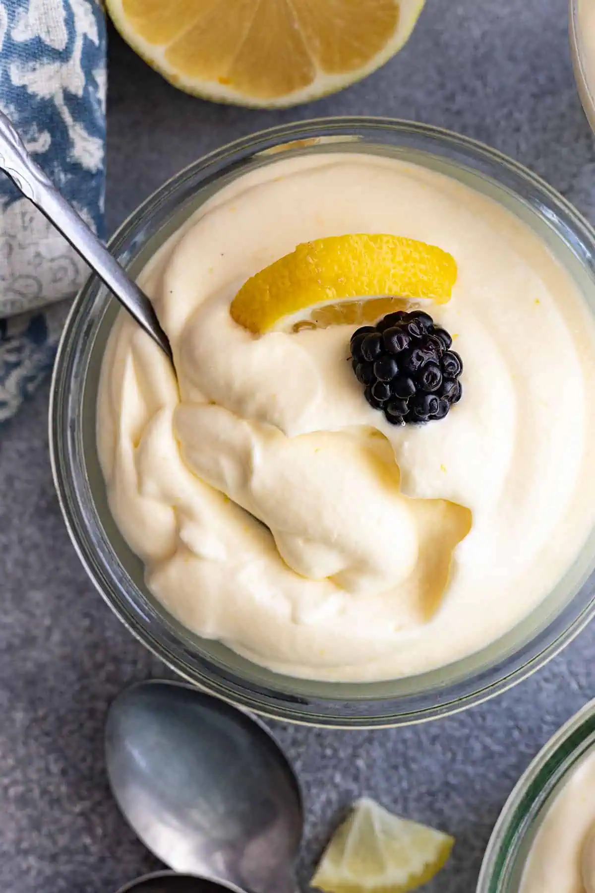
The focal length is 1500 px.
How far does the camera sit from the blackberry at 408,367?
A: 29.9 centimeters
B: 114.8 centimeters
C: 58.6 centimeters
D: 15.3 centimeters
A
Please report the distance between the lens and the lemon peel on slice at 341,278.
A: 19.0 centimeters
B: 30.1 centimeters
B
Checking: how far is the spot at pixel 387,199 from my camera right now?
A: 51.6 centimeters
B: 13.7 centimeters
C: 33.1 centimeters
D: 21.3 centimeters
C
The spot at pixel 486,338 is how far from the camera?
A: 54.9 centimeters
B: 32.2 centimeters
B
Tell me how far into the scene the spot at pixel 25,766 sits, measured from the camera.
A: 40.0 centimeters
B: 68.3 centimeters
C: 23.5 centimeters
A
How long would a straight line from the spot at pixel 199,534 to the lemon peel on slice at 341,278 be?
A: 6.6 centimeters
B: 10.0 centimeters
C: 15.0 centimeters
A
